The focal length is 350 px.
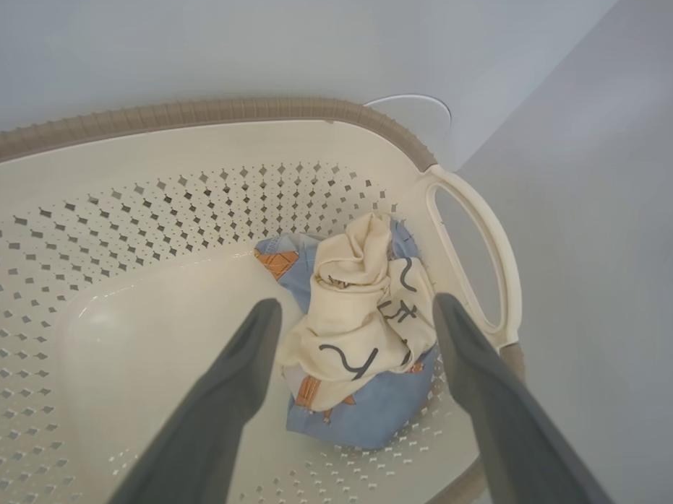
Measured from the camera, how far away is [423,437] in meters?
0.21

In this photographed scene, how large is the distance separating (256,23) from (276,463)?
284 mm

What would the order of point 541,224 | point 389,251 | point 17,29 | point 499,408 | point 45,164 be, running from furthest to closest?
point 541,224
point 389,251
point 45,164
point 17,29
point 499,408

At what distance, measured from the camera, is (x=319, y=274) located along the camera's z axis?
0.24 meters

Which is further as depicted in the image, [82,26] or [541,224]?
[541,224]

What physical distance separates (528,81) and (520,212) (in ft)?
0.61

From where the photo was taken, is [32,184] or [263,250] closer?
[32,184]

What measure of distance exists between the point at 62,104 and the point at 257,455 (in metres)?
0.26

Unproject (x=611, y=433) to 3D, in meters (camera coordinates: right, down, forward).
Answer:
(0.279, 0.184, 0.315)

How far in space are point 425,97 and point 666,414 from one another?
1.378 feet

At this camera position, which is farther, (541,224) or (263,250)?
(541,224)

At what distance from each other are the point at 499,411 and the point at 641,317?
1.491ft

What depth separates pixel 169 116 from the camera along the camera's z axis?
0.660 feet

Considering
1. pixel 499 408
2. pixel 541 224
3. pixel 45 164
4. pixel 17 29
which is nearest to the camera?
pixel 499 408

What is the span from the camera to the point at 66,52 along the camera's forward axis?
0.17 metres

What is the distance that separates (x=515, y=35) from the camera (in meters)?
0.21

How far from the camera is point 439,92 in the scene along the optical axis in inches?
9.69

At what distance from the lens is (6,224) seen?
0.20 metres

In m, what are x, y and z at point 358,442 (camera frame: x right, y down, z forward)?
(0.016, 0.132, 0.235)

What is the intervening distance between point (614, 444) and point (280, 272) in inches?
14.53

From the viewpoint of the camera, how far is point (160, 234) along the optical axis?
27.0 cm

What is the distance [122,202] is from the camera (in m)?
0.23

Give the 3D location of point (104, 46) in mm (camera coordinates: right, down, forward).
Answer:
(-106, -94, 170)
